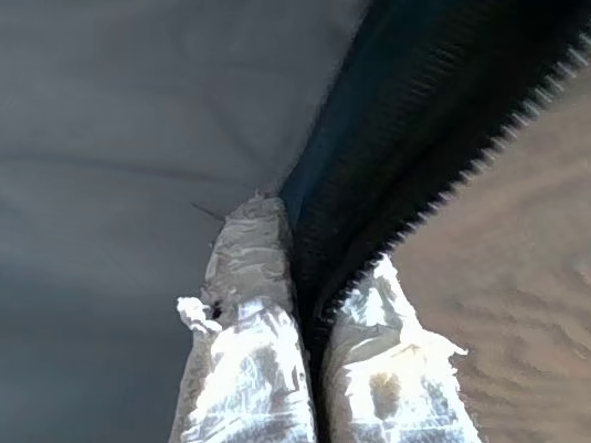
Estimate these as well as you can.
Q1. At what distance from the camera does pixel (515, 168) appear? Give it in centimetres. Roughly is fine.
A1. about 27 cm

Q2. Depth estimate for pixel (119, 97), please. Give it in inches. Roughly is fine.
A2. about 10 in

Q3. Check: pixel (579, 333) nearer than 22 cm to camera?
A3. nope

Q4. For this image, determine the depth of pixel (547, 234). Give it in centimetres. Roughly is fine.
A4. about 28 cm

